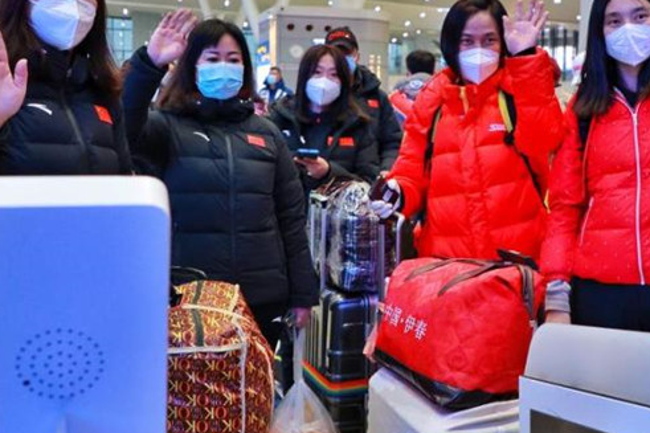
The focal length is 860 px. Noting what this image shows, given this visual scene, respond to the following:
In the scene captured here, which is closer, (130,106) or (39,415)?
(39,415)

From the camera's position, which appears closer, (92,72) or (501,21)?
(92,72)

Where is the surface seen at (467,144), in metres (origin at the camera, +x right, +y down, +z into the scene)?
(0.41, -0.20, 2.44)

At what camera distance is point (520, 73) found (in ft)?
7.75

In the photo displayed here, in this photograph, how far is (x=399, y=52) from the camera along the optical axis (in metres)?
39.5

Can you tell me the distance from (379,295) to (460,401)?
1.14 m

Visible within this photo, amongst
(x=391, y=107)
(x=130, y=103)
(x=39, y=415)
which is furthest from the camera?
(x=391, y=107)

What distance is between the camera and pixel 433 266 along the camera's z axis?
6.87 feet

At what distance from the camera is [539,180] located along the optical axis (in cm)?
244

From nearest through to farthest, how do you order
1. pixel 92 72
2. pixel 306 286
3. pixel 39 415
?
pixel 39 415, pixel 92 72, pixel 306 286

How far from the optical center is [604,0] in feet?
7.08

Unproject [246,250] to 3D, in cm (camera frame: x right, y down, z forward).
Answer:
(-24, 11, 265)

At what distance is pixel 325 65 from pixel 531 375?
2.91m

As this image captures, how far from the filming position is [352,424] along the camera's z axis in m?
2.94

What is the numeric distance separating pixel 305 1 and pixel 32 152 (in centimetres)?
2841

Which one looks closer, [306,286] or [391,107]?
[306,286]

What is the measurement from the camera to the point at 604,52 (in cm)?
214

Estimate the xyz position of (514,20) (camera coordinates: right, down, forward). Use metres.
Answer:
(0.53, -0.55, 2.42)

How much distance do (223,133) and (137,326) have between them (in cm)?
194

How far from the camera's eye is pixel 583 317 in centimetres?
209

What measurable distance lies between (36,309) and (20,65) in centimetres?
72

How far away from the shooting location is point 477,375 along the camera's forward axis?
1.86m

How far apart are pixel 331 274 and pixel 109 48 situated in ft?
4.68
